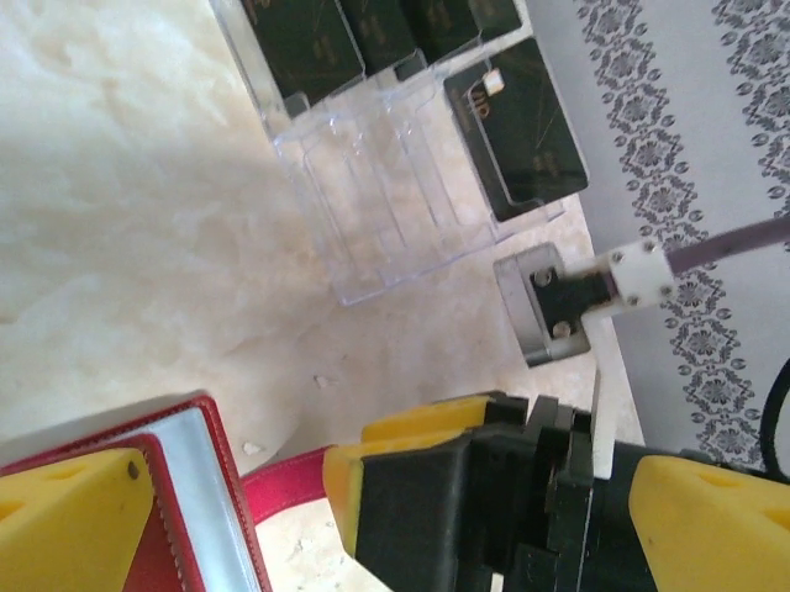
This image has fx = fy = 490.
Prompt: Please estimate the real-world length of the cards, taking its longest visible dimension. Use m. Number only.
Response: 0.086

Prompt: gripper aperture needed for the cards? Use m. Number only.
Response: 0.053

Prompt: Estimate the camera's range to the red cover. Use m. Number only.
Response: 0.173

Prompt: What is the distance between the camera and the cards? Use m. Number only.
Response: 0.268

